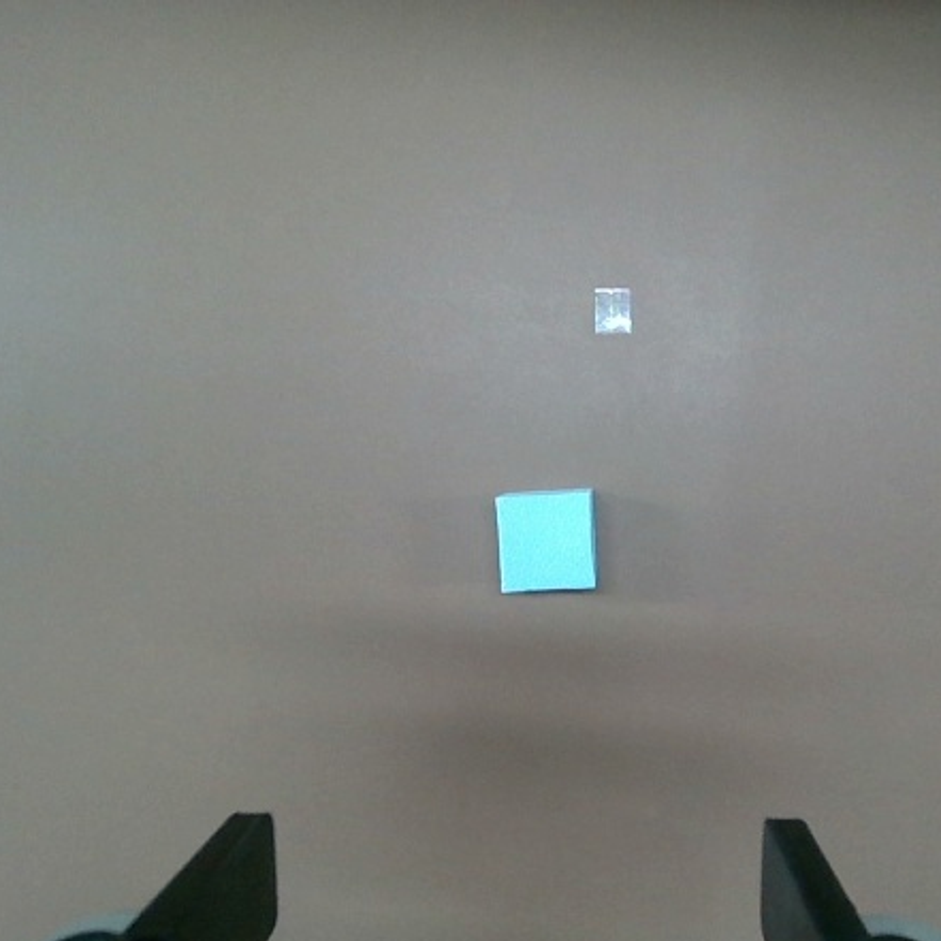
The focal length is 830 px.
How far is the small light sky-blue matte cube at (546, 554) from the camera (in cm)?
51.7
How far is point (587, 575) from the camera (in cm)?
51.9
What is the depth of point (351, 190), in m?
0.552
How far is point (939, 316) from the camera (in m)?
0.545
